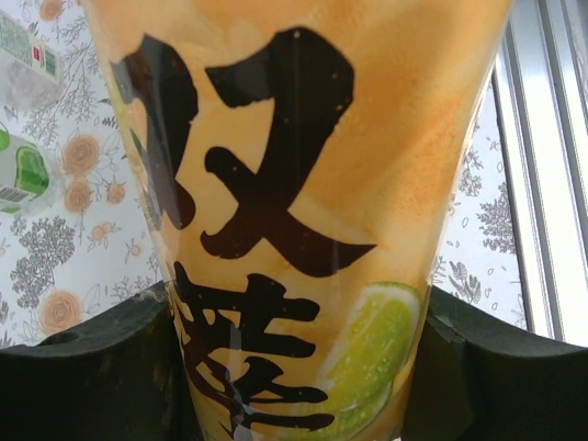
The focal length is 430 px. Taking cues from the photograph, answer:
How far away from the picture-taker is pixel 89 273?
0.38 metres

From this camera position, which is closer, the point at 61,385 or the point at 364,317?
the point at 61,385

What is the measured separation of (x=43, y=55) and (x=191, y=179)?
0.43 meters

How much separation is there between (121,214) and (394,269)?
1.174 feet

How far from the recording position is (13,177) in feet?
1.13

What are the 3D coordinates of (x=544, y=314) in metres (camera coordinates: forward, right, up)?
(0.305, 0.178, -0.067)

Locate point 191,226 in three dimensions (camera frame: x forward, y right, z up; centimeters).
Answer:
(6.7, -1.6, -0.1)

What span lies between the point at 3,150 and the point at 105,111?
100 mm

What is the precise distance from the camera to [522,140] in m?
0.33

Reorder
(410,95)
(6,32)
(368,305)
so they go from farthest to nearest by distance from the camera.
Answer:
(6,32) → (368,305) → (410,95)

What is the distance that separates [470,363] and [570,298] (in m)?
0.29

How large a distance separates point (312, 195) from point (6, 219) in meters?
0.45

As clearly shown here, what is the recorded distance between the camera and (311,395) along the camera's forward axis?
0.275 feet

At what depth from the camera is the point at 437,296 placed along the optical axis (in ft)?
0.33

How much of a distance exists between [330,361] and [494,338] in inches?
1.16

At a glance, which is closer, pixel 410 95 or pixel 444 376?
pixel 410 95

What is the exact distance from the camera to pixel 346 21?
0.155 feet

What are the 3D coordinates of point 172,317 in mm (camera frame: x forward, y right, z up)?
(94, -26, -21)

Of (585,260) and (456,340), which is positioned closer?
(456,340)

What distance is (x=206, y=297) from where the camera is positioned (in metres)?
0.07

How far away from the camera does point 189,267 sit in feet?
0.24

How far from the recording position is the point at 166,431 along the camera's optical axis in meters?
0.09

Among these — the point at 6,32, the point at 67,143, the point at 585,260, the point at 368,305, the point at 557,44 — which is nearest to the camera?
the point at 368,305
